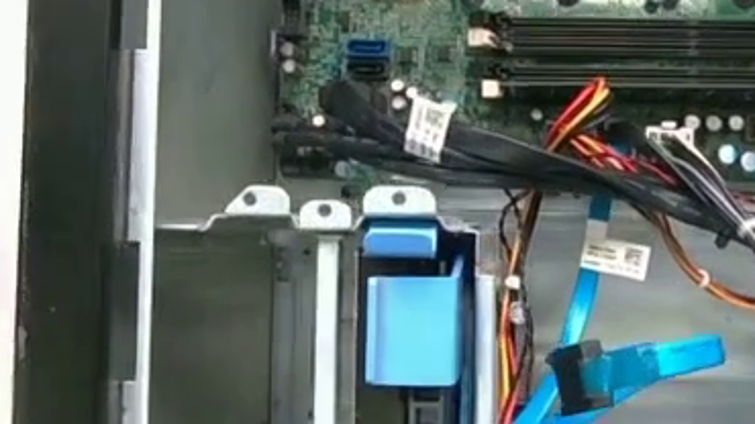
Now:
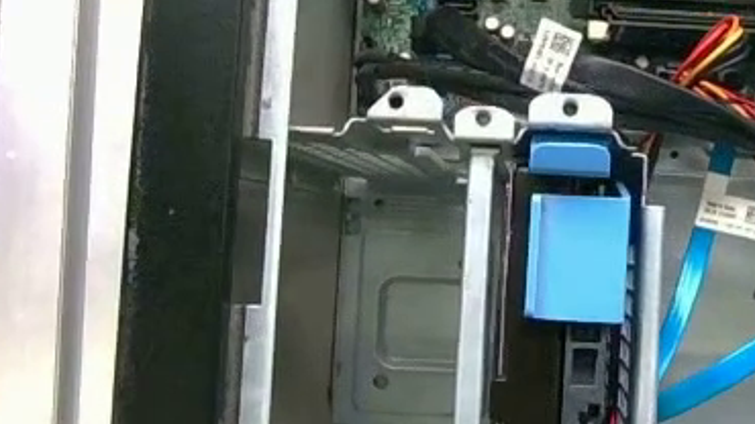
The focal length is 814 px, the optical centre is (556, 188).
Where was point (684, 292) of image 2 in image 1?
[573, 326]
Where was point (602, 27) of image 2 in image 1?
[495, 87]
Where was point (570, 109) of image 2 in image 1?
[399, 199]
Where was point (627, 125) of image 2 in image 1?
[504, 184]
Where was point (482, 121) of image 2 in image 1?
[323, 213]
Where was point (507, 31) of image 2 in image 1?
[411, 92]
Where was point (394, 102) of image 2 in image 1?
[249, 200]
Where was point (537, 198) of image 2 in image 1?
[373, 281]
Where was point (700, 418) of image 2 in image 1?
out of view
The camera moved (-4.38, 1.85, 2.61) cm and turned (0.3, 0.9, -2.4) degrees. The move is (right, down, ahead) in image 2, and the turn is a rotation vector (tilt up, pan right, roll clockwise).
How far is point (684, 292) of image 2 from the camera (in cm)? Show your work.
Same point in image 1: (573, 326)
Lens distortion: small
Without the rotation = (573, 326) rotated by (-0.3, -0.9, 2.4) degrees = (554, 331)
Shift in x = 554 − 684 = -130 px
Pixels from centre = 554 − 556 = -2 px
Depth = (focal length × move right − pixels from centre × move ahead) / shift = (814 × (-4.38) − (-2) × 2.61) / (-130) = (-3565.32 − (-5.22)) / (-130) = -3560.1 / (-130) = 27.4 cm
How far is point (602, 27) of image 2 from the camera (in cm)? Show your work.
Same point in image 1: (495, 87)
Lens distortion: small
Without the rotation = (495, 87) rotated by (-0.3, -0.9, 2.4) degrees = (486, 88)
Shift in x = 486 − 602 = -116 px
Pixels from centre = 486 − 556 = -70 px
Depth = (focal length × move right − pixels from centre × move ahead) / shift = (814 × (-4.38) − (-70) × 2.61) / (-116) = (-3565.32 − (-182.7)) / (-116) = -3382.62 / (-116) = 29.2 cm
